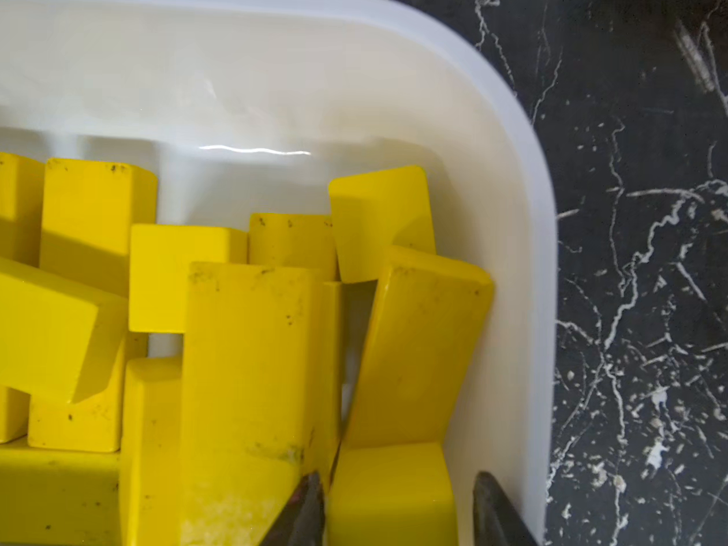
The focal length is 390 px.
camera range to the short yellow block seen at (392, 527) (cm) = 8.8
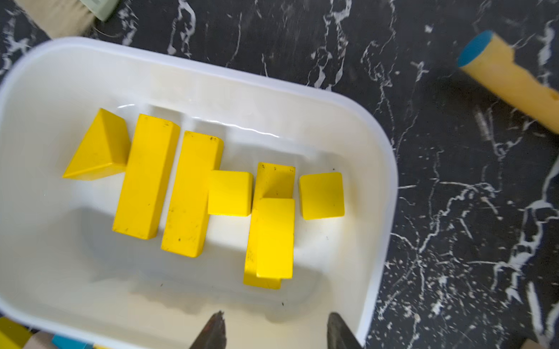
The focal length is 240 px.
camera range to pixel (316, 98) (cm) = 14.3
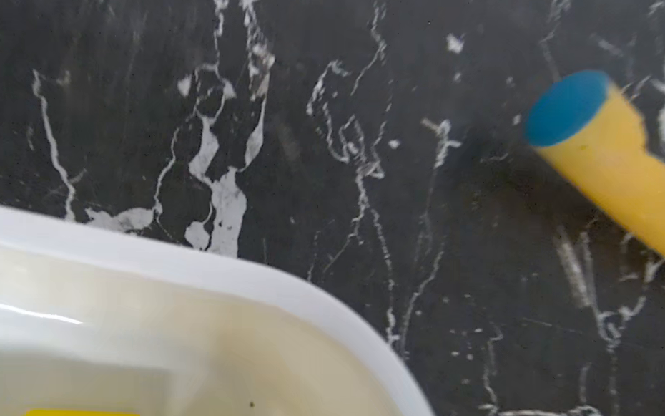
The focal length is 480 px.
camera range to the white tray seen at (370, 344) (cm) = 8.9
